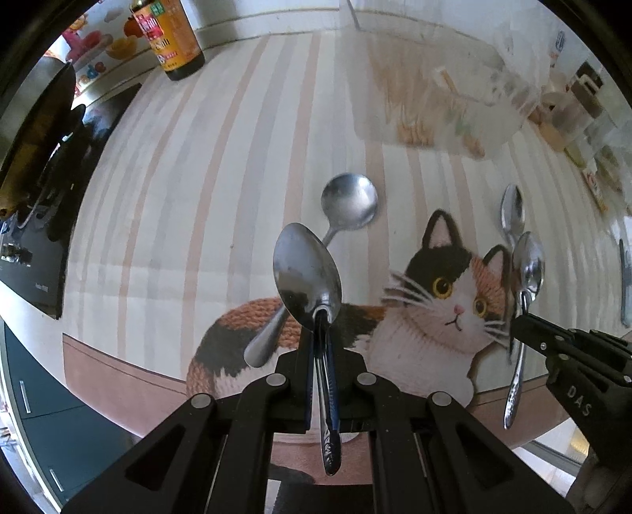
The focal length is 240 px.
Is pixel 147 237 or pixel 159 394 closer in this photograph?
pixel 159 394

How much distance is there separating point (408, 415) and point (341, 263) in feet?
0.426

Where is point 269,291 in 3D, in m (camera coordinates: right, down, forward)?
(-0.037, 0.017, 0.180)

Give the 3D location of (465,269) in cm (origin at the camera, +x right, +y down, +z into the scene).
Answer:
(12.1, 0.1, 17.7)

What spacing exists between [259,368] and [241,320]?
0.039 m

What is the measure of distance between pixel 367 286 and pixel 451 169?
0.143 m

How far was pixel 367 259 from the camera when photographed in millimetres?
181

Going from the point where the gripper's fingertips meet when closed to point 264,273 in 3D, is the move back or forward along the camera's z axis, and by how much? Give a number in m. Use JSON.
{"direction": "forward", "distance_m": 0.052}

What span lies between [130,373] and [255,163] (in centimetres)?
23.8

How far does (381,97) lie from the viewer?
0.692 ft

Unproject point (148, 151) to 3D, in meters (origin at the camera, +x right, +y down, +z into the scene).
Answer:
(-0.201, -0.137, 0.210)

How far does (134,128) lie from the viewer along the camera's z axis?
0.221 metres

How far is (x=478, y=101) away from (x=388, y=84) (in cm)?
13.3

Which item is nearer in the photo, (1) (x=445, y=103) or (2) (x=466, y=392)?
(2) (x=466, y=392)

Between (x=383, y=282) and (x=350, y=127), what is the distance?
0.149 m

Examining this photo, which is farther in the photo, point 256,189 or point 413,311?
point 256,189

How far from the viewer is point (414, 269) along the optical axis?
0.585 ft

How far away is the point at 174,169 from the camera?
0.203m

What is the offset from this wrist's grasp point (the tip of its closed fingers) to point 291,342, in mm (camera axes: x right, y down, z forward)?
(-20, 19, 41)

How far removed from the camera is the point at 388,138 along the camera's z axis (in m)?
0.201

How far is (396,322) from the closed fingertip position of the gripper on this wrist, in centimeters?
7.1

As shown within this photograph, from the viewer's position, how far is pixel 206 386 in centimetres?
16.8

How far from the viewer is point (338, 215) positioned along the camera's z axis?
186mm

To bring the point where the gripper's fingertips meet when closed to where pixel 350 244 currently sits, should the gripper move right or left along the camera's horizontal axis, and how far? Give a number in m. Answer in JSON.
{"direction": "right", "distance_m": 0.024}

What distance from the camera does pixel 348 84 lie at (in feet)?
0.709
